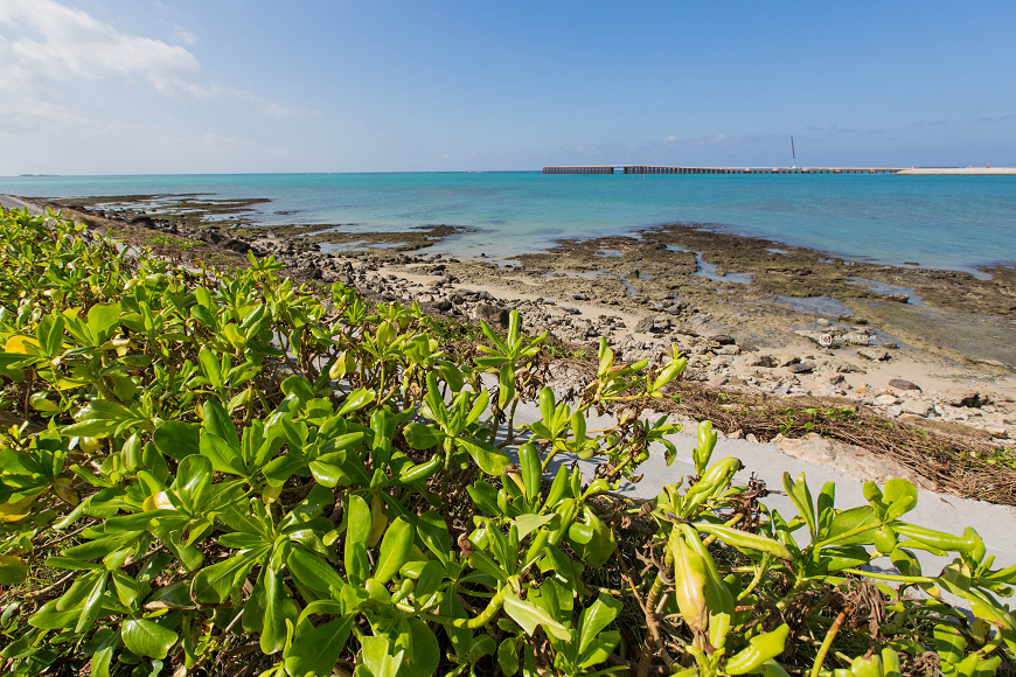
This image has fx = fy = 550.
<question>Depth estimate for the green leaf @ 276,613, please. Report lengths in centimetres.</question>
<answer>61.4 cm.</answer>
